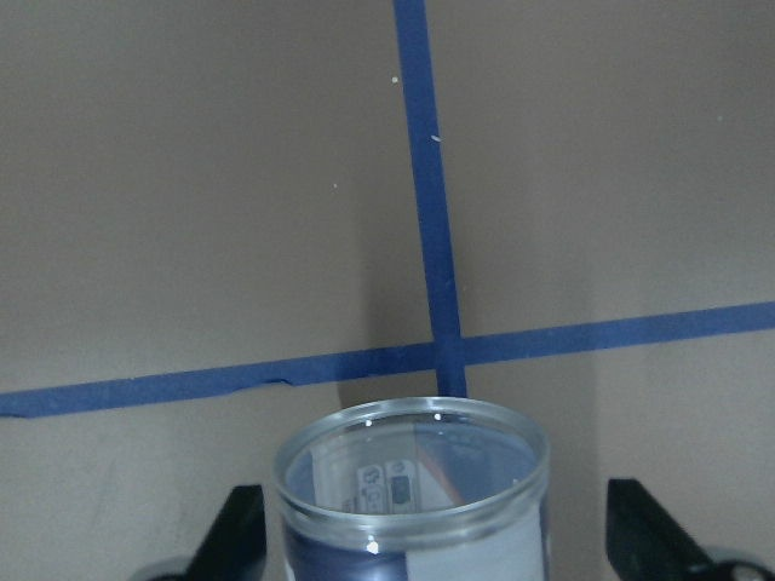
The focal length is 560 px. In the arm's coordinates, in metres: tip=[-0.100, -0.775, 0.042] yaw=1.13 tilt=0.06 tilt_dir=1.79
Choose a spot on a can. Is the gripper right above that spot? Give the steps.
Can: at (413, 489)
Going straight down, the gripper lands at: (431, 494)
Offset right in the image ≈ -0.003 m
Offset up in the image ≈ -0.013 m
Image right, in the arm's axes = (cos(yaw), sin(yaw)) = (cos(1.13), sin(1.13)) = (0.427, 0.904)
Image up, in the arm's axes = (-sin(yaw), cos(yaw)) = (-0.904, 0.427)
Move = offset right × image right + offset up × image up = -0.003 × (0.427, 0.904) + (-0.013) × (-0.904, 0.427) = (0.010, -0.008) m
Goal = tip + move = (-0.100, -0.775) + (0.010, -0.008) = (-0.090, -0.783) m
Distance to move = √(0.010² + (-0.008)²) = 0.013 m
Lined up (within 0.02 m)? 0.013 < 0.02, so yes
